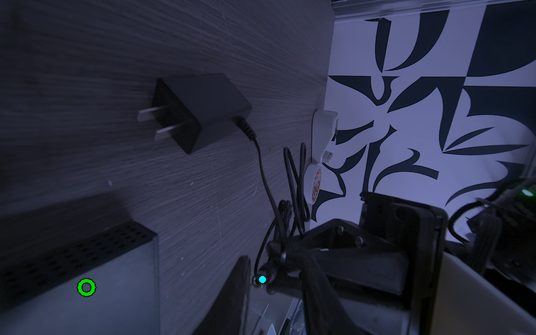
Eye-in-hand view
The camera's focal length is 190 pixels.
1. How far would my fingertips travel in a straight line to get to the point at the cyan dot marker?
Close to 1.2 cm.
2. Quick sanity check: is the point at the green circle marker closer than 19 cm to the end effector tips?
Yes
